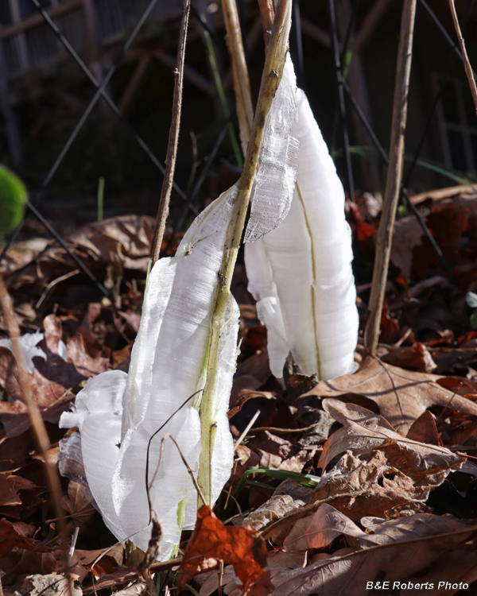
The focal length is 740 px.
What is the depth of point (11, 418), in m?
0.47
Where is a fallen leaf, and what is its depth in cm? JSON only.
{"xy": [380, 433], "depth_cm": 39.9}
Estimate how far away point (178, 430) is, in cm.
33.7
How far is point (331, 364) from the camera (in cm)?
45.7
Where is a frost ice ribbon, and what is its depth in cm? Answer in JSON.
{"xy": [180, 363], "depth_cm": 34.3}
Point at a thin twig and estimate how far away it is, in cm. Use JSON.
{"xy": [149, 448], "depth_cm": 33.3}
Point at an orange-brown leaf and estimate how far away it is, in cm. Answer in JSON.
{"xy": [222, 550], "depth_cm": 31.4}
